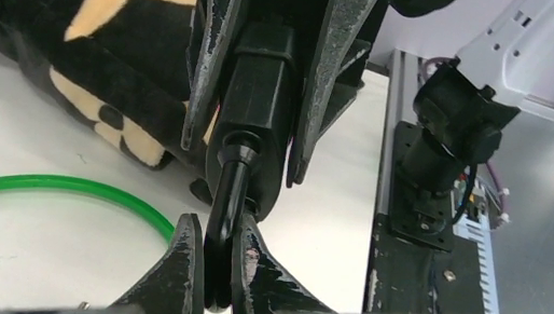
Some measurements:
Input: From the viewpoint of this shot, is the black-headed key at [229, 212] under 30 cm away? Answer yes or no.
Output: Yes
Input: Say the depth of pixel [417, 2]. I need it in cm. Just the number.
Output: 29.3
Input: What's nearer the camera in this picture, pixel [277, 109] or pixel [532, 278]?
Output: pixel [277, 109]
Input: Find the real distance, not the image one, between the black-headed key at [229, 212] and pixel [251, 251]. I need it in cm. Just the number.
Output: 1.9
